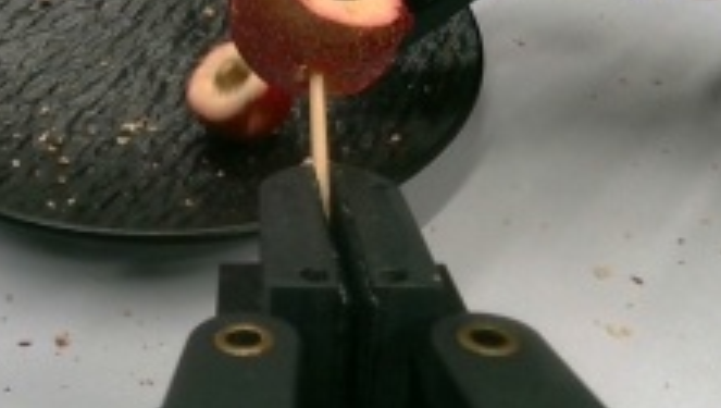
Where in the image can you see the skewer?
(318, 135)

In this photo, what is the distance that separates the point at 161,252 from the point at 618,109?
17.1cm

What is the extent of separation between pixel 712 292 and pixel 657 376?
0.04 metres

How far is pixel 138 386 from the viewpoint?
0.16 meters

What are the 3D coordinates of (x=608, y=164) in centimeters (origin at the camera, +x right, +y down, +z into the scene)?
(7.9, -1.3, 24.4)

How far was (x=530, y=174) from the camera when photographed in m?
0.23

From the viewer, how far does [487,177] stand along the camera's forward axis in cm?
23.0

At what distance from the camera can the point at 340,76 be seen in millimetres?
102

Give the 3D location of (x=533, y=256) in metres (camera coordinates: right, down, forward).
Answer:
(0.047, 0.015, 0.210)

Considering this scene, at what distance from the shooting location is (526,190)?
22.9 cm

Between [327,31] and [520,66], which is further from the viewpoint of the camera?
[520,66]

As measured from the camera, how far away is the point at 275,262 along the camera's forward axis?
81mm

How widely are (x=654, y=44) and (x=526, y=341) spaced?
261 mm

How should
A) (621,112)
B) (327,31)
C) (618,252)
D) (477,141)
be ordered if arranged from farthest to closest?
(621,112) → (477,141) → (618,252) → (327,31)

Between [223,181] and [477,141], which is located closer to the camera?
[223,181]

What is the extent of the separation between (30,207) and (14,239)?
0.085ft

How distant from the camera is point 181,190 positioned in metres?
0.18

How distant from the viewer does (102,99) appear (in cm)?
21.2
